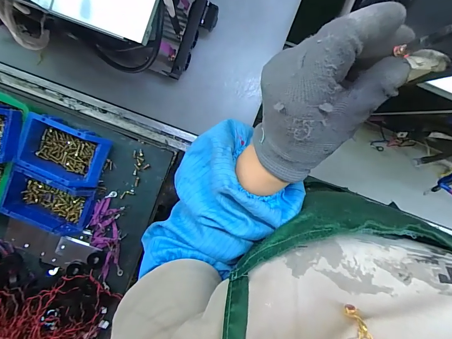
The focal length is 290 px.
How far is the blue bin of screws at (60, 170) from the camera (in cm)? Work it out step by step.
Edge pixels: (20, 137), (103, 168)
True size ≈ 18.2 cm
Size in the image = sqrt((103 - 20)^2 + (168 - 137)^2) = 89 px
Depth = focal length * true size / size in the image = 290 * 18.2 / 89 = 59.3 cm
